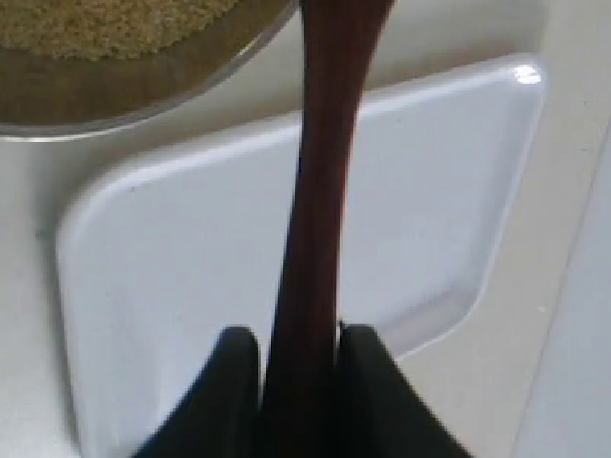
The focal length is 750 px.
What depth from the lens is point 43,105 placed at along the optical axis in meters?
0.172

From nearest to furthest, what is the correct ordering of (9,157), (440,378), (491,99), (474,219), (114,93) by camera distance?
(114,93), (9,157), (491,99), (474,219), (440,378)

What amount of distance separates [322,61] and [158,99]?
8.4 cm

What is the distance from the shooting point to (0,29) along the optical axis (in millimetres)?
179

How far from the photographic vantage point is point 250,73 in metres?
0.282

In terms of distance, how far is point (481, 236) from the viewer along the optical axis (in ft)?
1.486

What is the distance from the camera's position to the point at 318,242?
0.106 metres

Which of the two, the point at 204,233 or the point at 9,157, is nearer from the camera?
the point at 9,157

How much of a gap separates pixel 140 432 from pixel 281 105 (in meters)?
0.175

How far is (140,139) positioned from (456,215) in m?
0.216

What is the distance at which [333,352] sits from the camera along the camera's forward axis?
0.356ft

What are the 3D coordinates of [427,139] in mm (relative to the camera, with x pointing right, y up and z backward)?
(61, 45, -370)

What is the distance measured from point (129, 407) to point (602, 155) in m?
0.338

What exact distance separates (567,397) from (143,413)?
39.7 centimetres

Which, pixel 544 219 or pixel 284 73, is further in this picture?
pixel 544 219

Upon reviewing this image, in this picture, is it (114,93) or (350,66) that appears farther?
(114,93)

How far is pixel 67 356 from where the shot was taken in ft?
1.004

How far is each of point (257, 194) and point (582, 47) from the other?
214 mm

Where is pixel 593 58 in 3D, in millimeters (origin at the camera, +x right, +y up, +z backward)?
(164, 97, -424)

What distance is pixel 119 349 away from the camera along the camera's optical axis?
0.324 metres

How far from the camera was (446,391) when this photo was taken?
0.561m

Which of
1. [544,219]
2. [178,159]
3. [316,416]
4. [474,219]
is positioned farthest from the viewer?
[544,219]

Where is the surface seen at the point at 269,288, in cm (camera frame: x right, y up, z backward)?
(-1.7, -2.8, -36.2)
